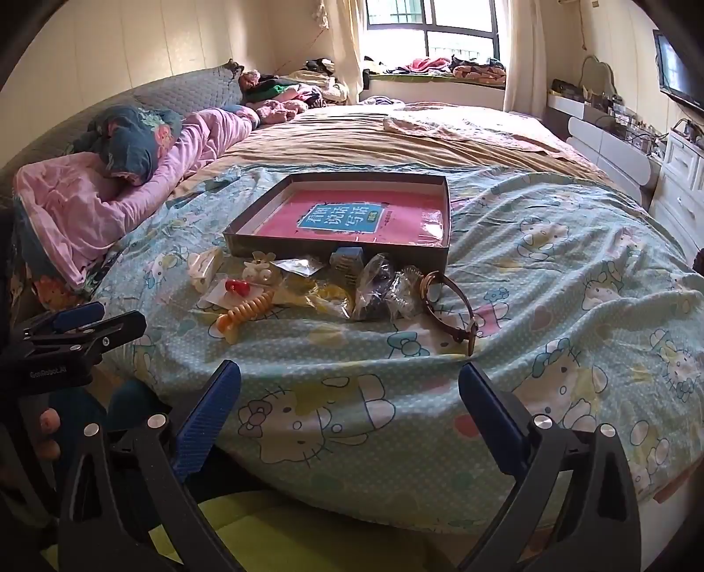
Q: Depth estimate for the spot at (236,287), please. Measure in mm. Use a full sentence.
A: In camera coordinates, the spot at (236,287) has a depth of 292 millimetres.
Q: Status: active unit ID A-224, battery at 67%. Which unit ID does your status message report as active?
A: The active unit ID is A-224.
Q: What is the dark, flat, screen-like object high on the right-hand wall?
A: It looks like a wall-mounted television.
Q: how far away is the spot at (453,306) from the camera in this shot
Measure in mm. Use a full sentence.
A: Along the camera's viewing axis, the spot at (453,306) is 261 millimetres out.
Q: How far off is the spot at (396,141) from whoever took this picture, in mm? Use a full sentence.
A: As far as I can tell, the spot at (396,141) is 729 millimetres from the camera.
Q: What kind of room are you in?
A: A bedroom.
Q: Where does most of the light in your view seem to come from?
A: It seems to come from the bright window at the back of the room.
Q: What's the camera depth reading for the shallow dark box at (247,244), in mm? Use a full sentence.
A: The depth of the shallow dark box at (247,244) is 348 millimetres.
